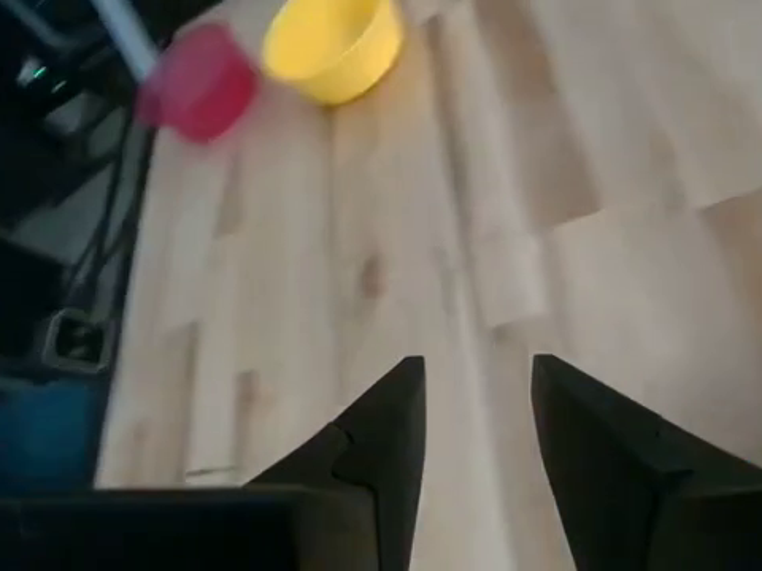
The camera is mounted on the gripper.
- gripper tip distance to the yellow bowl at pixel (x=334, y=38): 0.45 m
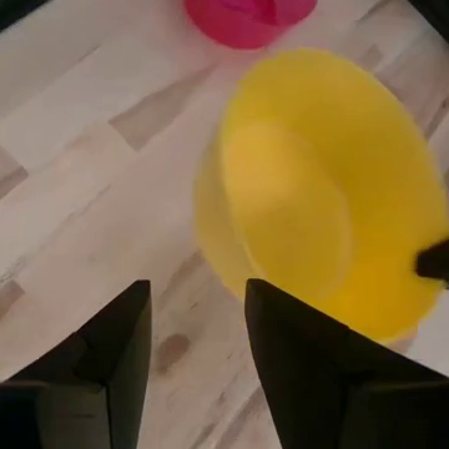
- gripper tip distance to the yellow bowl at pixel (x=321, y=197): 0.12 m
